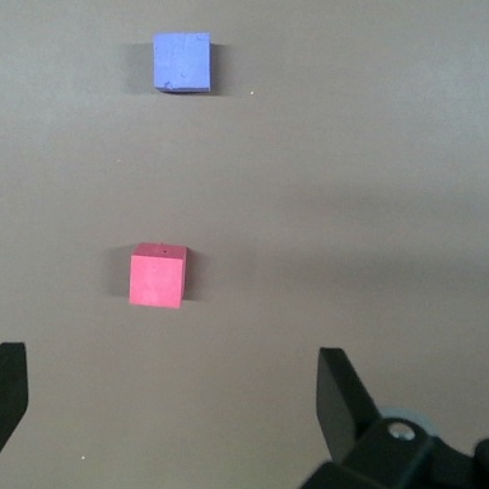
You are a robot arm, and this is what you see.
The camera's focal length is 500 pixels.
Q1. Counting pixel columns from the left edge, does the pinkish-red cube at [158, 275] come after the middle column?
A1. no

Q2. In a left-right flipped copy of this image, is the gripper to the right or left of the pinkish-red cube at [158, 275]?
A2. left

